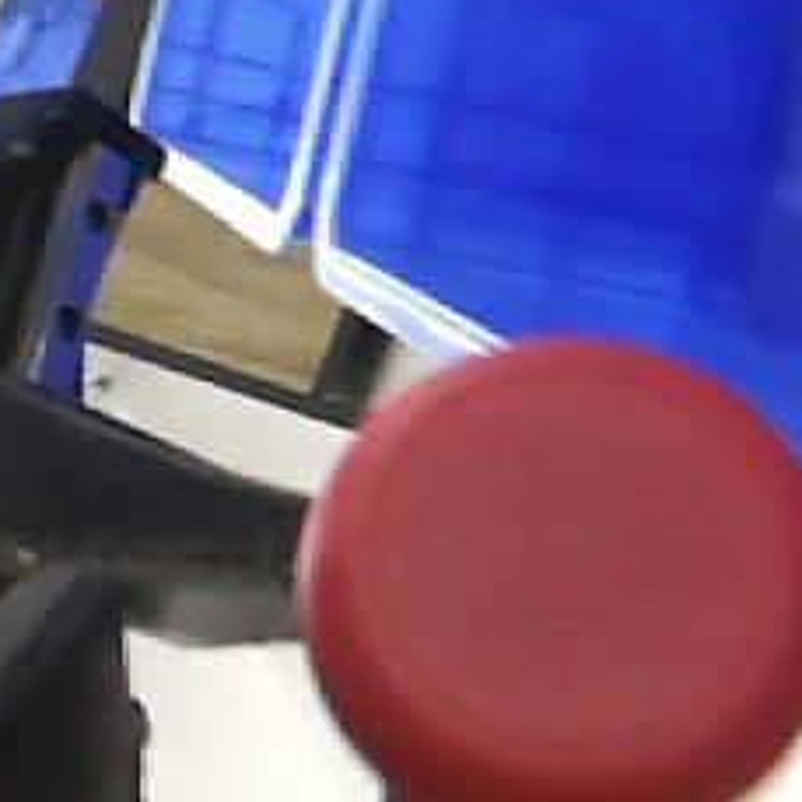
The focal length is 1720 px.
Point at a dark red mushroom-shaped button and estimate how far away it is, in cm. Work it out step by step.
Position in the image: (565, 562)
Edges: (381, 409), (755, 783)
Apparent size = √((755 - 381)² + (783 - 409)²) = 529 px
True size ≈ 3.6 cm
Depth = focal length × true size / apparent size = 1720 × 3.6 / 529 = 11.7 cm
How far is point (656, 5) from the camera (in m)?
0.613
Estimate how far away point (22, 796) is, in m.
0.096
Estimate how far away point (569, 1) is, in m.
0.601
